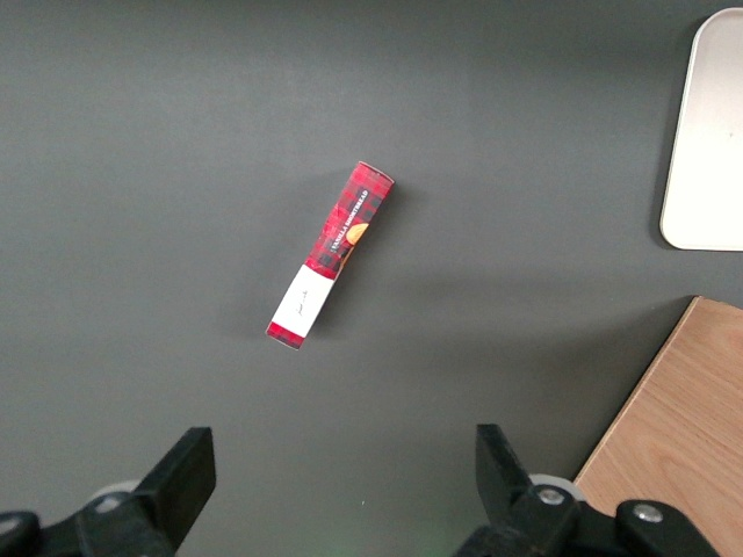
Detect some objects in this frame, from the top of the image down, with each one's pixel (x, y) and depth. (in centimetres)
1. red plaid box: [367, 187]; 46.9 cm
2. white tray: [702, 208]; 55.7 cm
3. wooden board: [677, 440]; 52.2 cm

